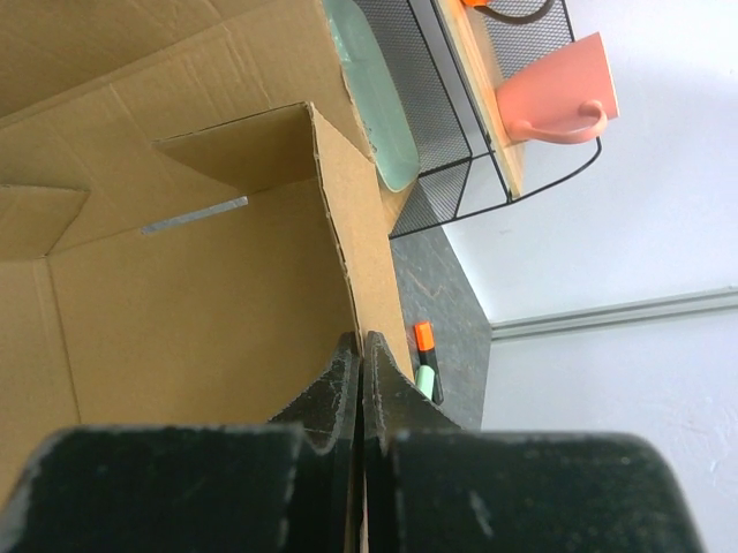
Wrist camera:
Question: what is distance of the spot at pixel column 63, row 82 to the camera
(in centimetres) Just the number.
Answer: 16.8

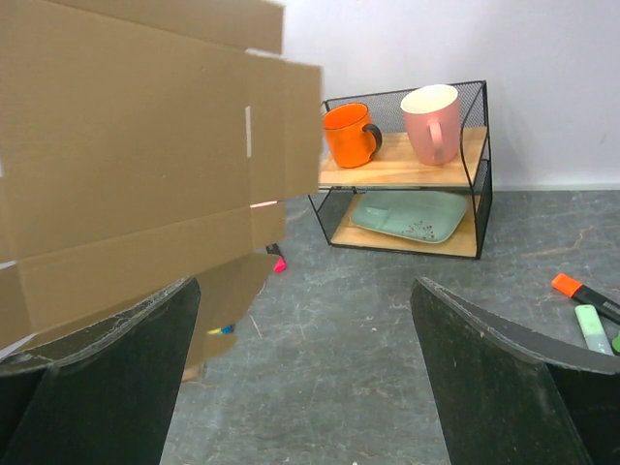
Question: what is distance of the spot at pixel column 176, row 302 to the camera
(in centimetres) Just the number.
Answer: 12.6

